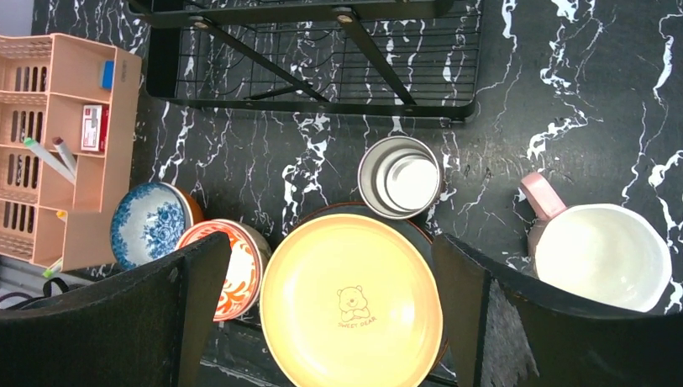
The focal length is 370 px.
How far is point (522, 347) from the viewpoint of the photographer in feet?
0.244

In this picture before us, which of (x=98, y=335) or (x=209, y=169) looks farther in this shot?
(x=209, y=169)

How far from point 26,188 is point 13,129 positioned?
0.376 feet

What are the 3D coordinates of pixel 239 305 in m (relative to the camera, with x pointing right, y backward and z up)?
(-0.119, -0.424, -0.131)

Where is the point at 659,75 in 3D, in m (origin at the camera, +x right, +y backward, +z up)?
(0.298, -0.333, 0.111)

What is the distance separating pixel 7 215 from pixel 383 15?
812 mm

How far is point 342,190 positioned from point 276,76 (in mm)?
177

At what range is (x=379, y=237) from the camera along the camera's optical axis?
1.234 ft

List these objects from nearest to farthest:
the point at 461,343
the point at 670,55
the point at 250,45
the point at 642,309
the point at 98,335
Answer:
1. the point at 98,335
2. the point at 461,343
3. the point at 642,309
4. the point at 670,55
5. the point at 250,45

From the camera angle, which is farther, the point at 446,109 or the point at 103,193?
the point at 103,193

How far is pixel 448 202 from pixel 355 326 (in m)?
0.168

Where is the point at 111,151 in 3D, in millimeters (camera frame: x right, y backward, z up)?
(-342, -543, 62)

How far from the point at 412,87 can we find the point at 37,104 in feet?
2.173

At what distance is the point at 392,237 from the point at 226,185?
0.261 meters

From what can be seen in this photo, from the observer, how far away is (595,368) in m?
0.055

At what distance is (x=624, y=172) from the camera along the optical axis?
34.1 cm

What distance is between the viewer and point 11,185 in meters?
0.681

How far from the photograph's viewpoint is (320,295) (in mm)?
407

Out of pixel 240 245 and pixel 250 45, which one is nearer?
pixel 240 245

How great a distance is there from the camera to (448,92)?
403 millimetres

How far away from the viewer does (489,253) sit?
38.3cm

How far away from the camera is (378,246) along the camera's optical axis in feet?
1.249

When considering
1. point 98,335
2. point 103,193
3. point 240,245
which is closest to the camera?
point 98,335
